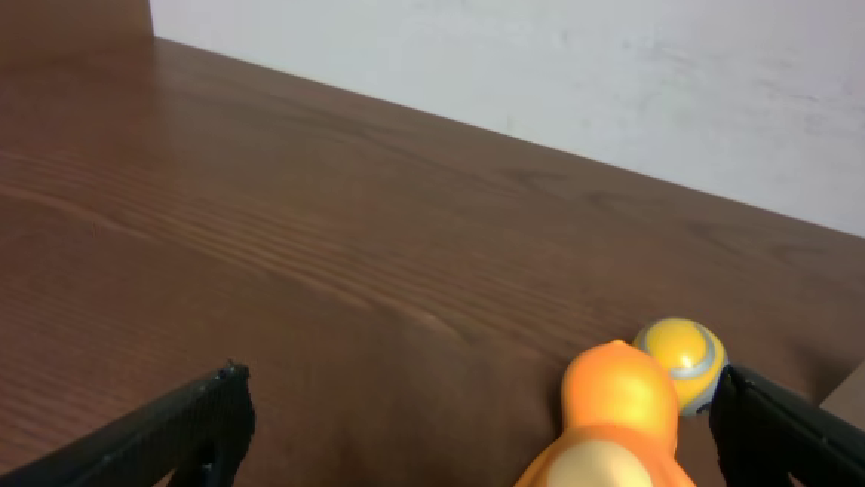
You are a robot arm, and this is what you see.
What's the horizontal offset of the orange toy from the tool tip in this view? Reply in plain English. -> Probably 2.3 inches right.
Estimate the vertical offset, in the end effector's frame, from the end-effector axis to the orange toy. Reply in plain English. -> Jog 4.1 inches down.
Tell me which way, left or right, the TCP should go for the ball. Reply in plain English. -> It's right for the ball.
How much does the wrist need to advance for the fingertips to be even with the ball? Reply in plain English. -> Close to 6.0 inches.
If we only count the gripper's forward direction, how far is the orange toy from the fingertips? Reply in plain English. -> It's 2.7 inches.
